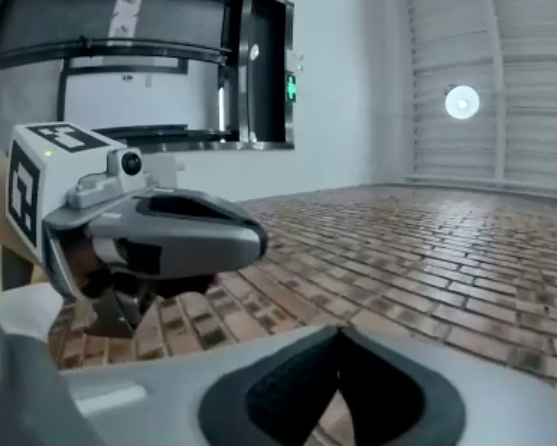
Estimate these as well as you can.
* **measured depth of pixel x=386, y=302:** 43 cm
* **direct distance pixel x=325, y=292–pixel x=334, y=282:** 5 cm
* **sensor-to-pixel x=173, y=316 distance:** 48 cm
